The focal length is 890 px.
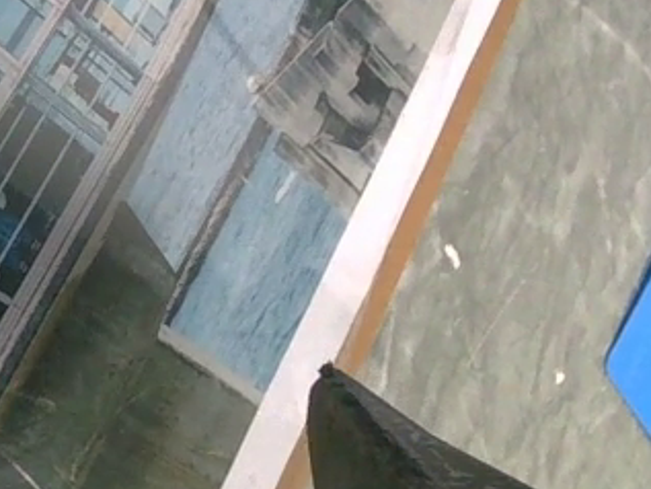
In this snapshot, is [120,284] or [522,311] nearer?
[120,284]

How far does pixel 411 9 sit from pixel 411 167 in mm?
38

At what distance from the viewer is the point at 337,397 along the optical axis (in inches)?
5.01

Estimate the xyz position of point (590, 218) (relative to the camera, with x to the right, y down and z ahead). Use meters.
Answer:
(0.081, -0.008, 0.299)

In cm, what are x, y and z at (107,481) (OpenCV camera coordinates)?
(-4.3, 4.7, 16.9)

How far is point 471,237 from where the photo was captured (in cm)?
25.6

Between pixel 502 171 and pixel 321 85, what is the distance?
78mm

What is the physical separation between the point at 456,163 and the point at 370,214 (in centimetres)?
4.1

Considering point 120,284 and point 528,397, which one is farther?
point 528,397

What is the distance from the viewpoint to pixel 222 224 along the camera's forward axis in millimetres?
187

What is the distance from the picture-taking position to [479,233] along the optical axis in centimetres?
25.8

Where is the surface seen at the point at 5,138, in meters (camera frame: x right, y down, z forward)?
(-0.056, -0.019, 0.150)

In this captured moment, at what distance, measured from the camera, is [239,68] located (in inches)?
7.40

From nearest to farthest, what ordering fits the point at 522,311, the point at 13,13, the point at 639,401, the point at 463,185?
1. the point at 13,13
2. the point at 463,185
3. the point at 522,311
4. the point at 639,401

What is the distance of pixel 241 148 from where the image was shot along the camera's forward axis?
0.189 m

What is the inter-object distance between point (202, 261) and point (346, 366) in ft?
0.172

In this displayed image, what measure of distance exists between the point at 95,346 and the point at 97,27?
6.0cm

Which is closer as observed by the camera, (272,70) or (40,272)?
(40,272)

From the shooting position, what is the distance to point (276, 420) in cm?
20.1

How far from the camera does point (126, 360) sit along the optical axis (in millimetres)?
171

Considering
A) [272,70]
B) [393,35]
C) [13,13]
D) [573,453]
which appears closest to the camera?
[13,13]

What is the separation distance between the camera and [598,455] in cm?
31.3
